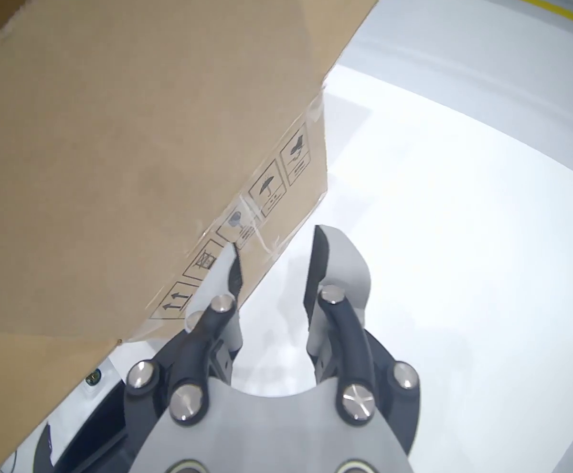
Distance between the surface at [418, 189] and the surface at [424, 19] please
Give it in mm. It's about 1651 millimetres.
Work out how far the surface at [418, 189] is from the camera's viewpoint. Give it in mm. Around 295 millimetres.
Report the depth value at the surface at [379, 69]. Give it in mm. 1157 millimetres, roughly.
